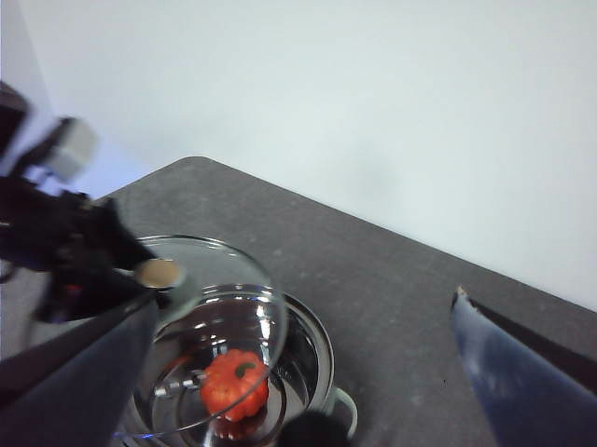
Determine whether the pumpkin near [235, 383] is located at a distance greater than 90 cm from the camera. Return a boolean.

False

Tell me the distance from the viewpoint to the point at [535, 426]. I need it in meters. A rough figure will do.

0.09 m.

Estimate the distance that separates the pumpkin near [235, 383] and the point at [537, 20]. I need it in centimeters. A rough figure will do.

62 cm.

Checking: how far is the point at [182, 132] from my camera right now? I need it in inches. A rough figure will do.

45 in.

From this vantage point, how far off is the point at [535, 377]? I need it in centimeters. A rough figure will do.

9 cm.

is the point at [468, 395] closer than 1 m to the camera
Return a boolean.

True

